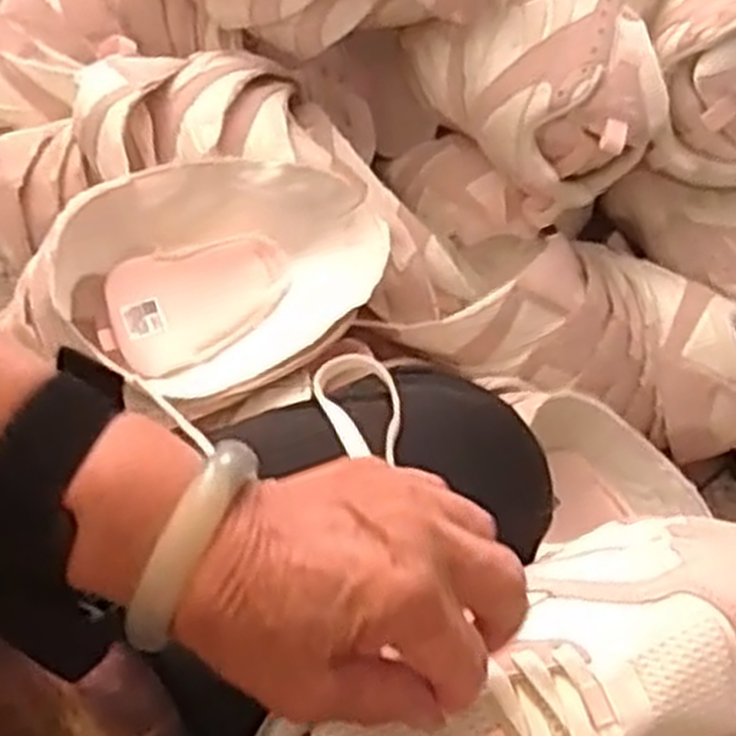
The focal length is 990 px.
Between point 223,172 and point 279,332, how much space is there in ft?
0.389

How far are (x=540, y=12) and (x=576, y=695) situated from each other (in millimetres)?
504

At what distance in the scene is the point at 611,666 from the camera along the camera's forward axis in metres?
0.373

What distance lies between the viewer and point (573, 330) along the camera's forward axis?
0.721 m

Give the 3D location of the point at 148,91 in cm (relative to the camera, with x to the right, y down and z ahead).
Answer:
(-15.8, -20.1, 74.4)

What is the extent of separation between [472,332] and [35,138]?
40.2 centimetres

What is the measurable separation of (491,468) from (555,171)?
0.312 metres

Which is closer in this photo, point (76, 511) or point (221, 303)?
point (76, 511)

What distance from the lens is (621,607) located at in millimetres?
395

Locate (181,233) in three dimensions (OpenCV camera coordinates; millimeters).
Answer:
(-128, -93, 703)

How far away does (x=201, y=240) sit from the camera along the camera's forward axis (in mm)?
707

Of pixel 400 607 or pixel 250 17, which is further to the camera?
pixel 250 17

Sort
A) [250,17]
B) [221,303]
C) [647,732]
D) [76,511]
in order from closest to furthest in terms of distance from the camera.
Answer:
[76,511] → [647,732] → [221,303] → [250,17]

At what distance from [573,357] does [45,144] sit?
45.3cm

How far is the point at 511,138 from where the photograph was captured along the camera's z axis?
0.706 metres

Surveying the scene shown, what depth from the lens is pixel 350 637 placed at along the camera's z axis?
0.928ft

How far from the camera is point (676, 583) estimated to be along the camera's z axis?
0.391m

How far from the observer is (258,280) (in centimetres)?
70.9

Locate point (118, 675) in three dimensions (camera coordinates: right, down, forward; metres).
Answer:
(-0.089, 0.111, 0.364)

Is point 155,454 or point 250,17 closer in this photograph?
point 155,454

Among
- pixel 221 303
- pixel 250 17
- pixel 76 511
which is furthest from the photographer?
pixel 250 17

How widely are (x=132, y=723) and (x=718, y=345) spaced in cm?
51.7

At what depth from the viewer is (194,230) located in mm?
704
